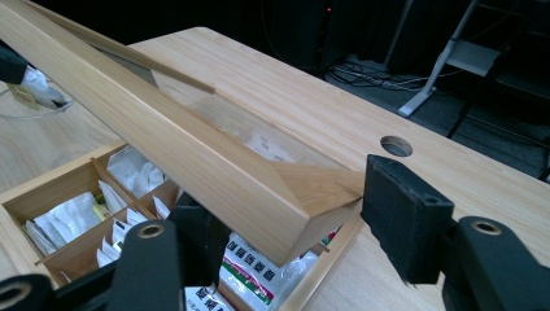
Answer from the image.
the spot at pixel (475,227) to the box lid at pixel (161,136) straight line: 8 centimetres
